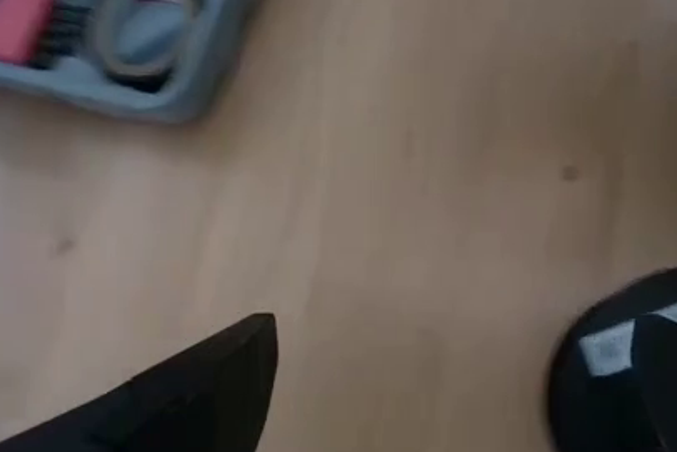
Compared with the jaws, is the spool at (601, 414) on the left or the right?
From what I can see, right.
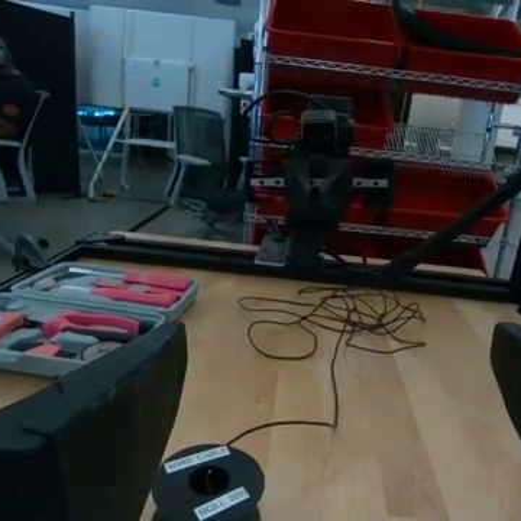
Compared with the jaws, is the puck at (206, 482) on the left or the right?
From what I can see, left.
